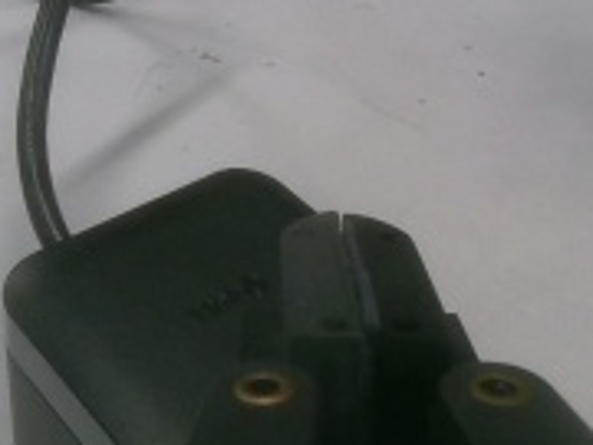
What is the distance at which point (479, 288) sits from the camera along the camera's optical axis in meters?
0.223

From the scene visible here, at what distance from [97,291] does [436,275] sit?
13.3cm

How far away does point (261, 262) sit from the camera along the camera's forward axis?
125 mm

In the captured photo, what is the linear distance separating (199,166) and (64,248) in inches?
4.55

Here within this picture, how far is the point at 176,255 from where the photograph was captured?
12.2 centimetres

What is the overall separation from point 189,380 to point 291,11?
0.814 feet

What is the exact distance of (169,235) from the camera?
4.93 inches

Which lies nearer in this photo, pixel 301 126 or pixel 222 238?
pixel 222 238

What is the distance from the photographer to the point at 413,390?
0.256 feet

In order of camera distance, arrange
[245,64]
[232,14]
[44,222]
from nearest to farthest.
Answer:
1. [44,222]
2. [245,64]
3. [232,14]

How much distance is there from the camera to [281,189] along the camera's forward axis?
0.142m

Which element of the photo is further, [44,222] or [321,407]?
[44,222]

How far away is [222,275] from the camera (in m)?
0.121

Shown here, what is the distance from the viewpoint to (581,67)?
13.88 inches

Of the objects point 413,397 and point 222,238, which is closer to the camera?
point 413,397

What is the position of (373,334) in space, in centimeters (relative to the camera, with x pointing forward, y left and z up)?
(7.9, -0.8, -1.2)

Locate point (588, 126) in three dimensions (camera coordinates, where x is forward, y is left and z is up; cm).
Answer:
(31.2, -12.5, 4.1)

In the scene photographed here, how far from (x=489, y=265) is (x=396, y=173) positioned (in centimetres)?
4.7

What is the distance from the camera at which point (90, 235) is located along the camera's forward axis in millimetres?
121

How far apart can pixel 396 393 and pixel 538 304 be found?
0.160 meters

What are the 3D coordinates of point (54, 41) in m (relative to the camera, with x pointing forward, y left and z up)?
(0.179, 0.061, 0.046)

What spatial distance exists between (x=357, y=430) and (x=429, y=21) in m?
0.303

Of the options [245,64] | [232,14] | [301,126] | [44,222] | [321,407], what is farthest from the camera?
[232,14]
